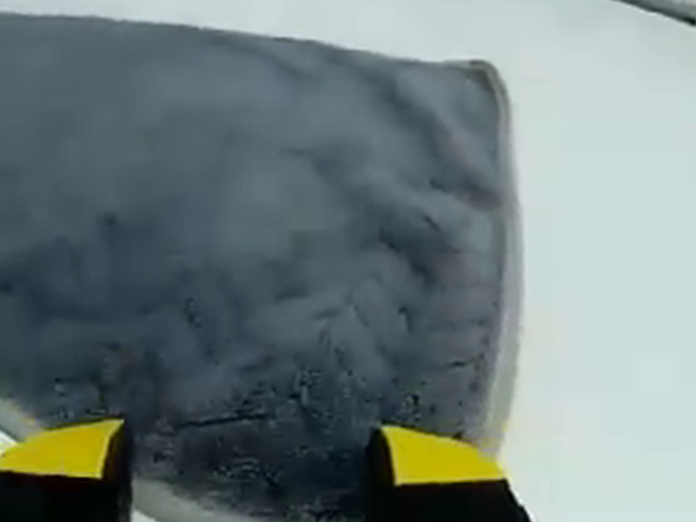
Guess how far pixel <592, 513> is from the lens. Roughly is fine. Use a full sentence.
Answer: Pixel <592, 513> is at a depth of 12 centimetres.
Is it pixel <21, 222> or pixel <615, 396> that's closer to the camera? Use a full sentence.
Answer: In the depth comparison of pixel <21, 222> and pixel <615, 396>, the closer one is pixel <615, 396>.
Along the viewing direction, how far away is pixel <53, 314>? Roughly is fine. Use a full sentence.
Answer: The depth of pixel <53, 314> is 14 centimetres.
Distance of pixel <607, 205> relative to pixel <53, 314>? Roughly is fine. Use a full sentence.
Answer: The estimated distance from pixel <607, 205> to pixel <53, 314> is 24 centimetres.
Tell me how far into the scene pixel <607, 205> sits, measured from the camera. Roughly is fine. Use a full sentence.
Answer: The camera is separated from pixel <607, 205> by 23 centimetres.
